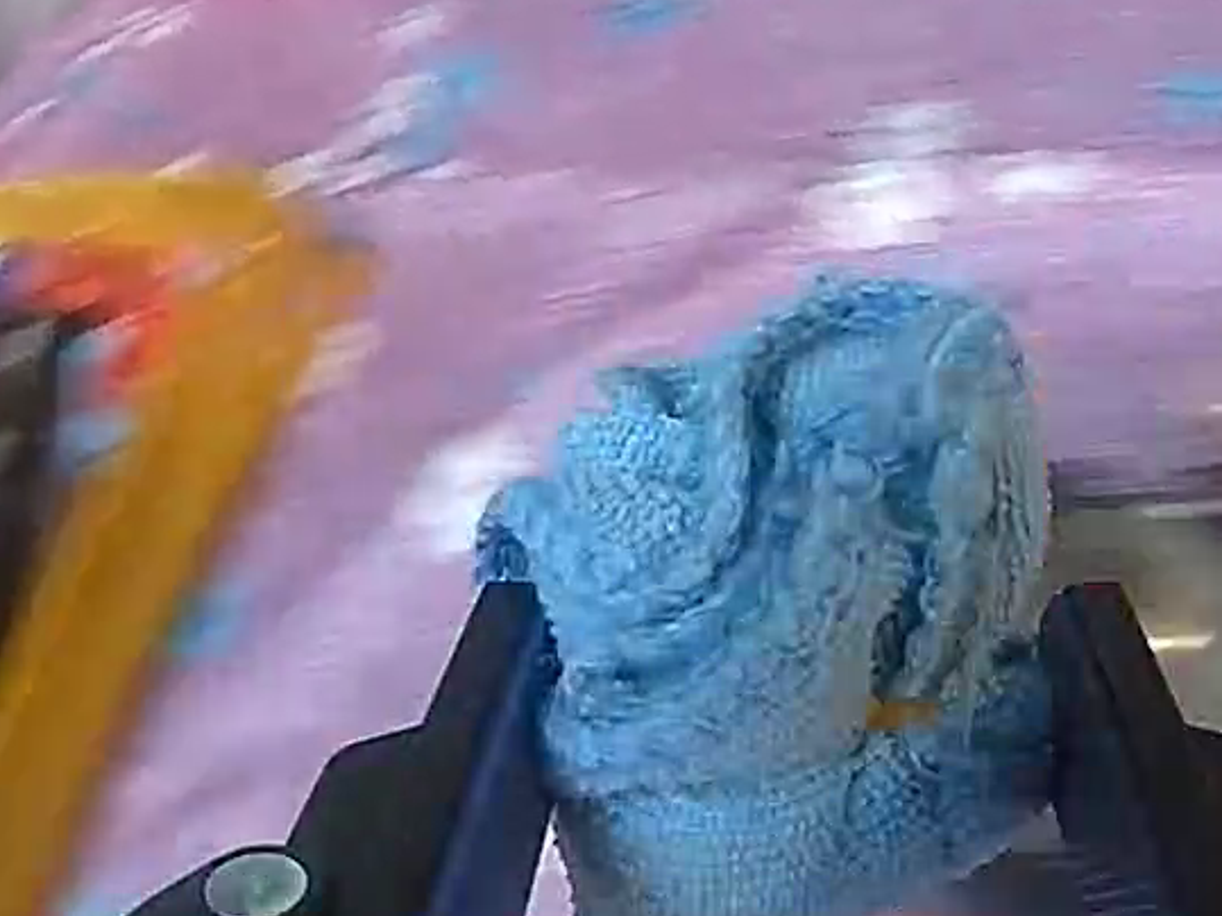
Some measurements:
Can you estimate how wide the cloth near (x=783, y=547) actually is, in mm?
around 43 mm
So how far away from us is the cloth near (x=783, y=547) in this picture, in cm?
around 11.2 cm
